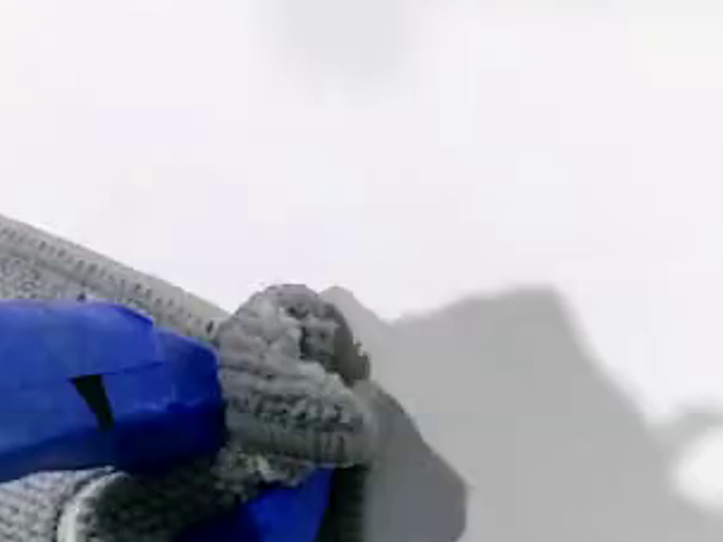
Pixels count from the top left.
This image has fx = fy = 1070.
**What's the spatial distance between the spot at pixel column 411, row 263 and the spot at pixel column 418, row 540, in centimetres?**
It comes to 3.7 cm.

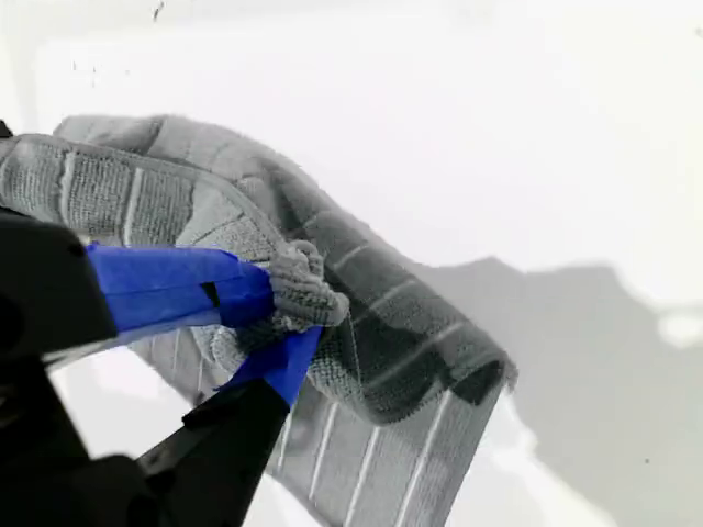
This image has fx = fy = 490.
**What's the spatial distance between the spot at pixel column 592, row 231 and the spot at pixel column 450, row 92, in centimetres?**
It comes to 7.0 cm.

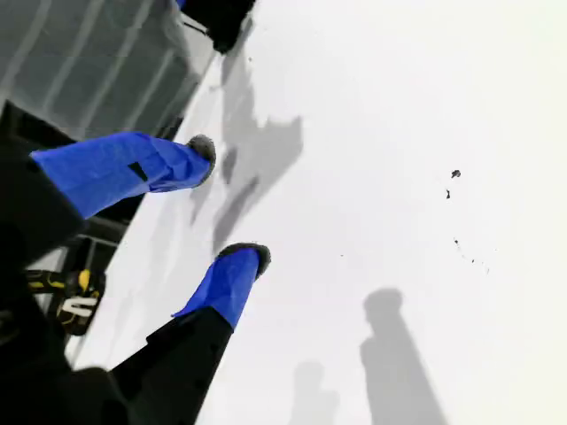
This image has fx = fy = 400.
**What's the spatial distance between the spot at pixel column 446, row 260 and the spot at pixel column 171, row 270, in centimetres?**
It comes to 36.0 cm.

